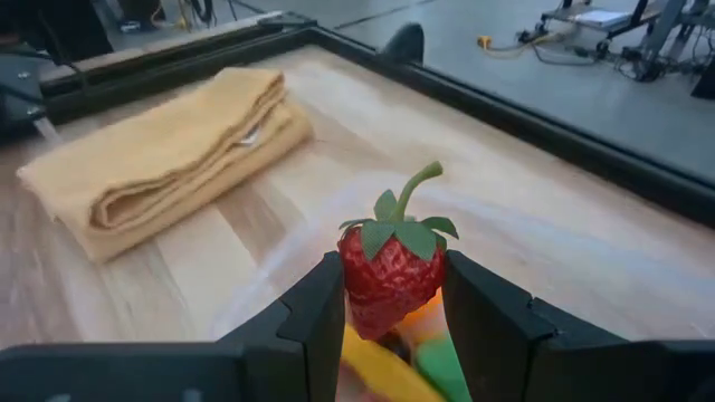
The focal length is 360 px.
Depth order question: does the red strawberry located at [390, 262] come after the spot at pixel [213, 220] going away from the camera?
nope
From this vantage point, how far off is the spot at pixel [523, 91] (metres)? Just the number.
2.1
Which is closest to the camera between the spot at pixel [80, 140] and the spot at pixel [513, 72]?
spot at pixel [80, 140]
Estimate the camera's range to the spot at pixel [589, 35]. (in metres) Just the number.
2.7
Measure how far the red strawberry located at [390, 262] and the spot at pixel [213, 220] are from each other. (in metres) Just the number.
0.2
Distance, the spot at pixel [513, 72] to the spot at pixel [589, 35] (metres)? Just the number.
0.9
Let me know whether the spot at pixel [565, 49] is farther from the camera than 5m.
nope
